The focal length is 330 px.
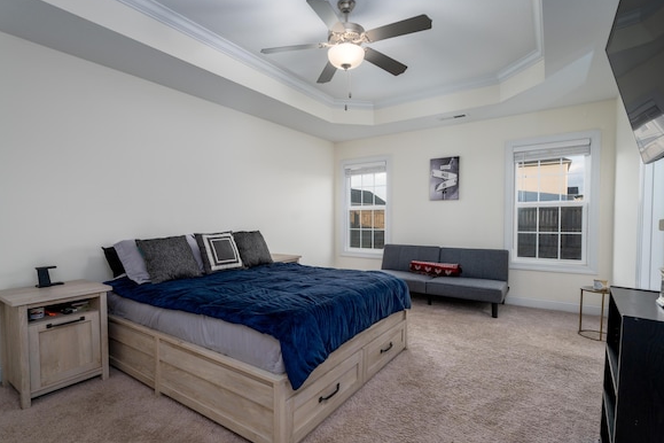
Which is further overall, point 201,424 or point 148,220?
point 148,220

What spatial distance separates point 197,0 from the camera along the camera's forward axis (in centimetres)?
264

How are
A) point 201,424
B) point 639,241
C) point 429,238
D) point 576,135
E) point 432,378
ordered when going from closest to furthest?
point 201,424 → point 432,378 → point 639,241 → point 576,135 → point 429,238

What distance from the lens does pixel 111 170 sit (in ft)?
10.0

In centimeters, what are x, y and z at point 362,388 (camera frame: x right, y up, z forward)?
(22, -120, 235)

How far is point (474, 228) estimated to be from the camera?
4.84 metres

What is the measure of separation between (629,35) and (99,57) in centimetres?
365

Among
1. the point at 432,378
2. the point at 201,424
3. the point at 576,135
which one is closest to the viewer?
the point at 201,424

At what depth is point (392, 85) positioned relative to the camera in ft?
14.2

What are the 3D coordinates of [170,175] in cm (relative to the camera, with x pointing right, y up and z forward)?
(-174, 50, 355)

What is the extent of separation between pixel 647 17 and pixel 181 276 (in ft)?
10.7

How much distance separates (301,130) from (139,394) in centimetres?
406

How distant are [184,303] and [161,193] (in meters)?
1.77

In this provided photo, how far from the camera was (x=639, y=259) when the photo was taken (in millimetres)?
3042

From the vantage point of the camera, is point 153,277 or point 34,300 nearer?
point 34,300

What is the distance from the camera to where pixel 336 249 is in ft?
20.0

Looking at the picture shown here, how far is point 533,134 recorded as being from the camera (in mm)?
4426

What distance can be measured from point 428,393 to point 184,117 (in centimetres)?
357

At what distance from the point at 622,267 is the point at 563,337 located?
3.38 ft

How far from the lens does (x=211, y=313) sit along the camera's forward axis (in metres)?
1.97

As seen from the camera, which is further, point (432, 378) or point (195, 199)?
point (195, 199)

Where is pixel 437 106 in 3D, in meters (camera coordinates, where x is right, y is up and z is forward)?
(1.40, 1.53, 4.50)

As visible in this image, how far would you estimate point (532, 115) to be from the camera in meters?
4.44
